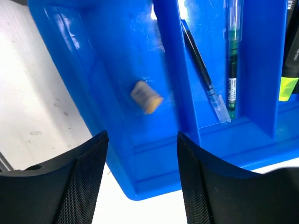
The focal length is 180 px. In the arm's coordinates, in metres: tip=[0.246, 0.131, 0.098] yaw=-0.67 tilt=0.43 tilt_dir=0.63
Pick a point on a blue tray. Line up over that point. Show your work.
Blue tray: at (262, 70)
Spot straight below the gripper: (137, 103)
Error right in the picture ~ 0.136 m
Error up in the picture ~ 0.038 m
Picture right, in the arm's axes = (cos(yaw), sin(yaw)) = (cos(-0.67), sin(-0.67)) = (0.784, -0.621)
Picture up, in the arm's axes = (-sin(yaw), cos(yaw)) = (0.621, 0.784)
Move = error right * picture right + error up * picture up = 0.136 * (0.784, -0.621) + 0.038 * (0.621, 0.784) = (0.130, -0.055) m
New position = tip + move = (0.246, 0.131) + (0.130, -0.055) = (0.376, 0.076) m
Distance to move = sqrt(0.130**2 + (-0.055)**2) = 0.141 m
Lined up already (within 0.02 m)? 0.141 >= 0.02, so no
